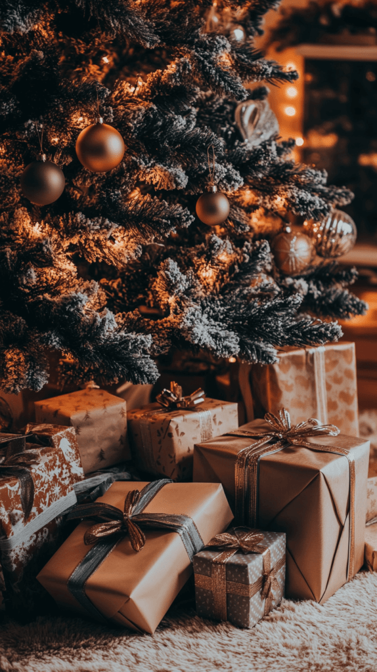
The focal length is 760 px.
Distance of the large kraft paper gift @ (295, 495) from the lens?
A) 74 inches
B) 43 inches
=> B
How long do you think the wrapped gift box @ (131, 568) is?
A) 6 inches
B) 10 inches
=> B
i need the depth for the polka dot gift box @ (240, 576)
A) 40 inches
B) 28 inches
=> A
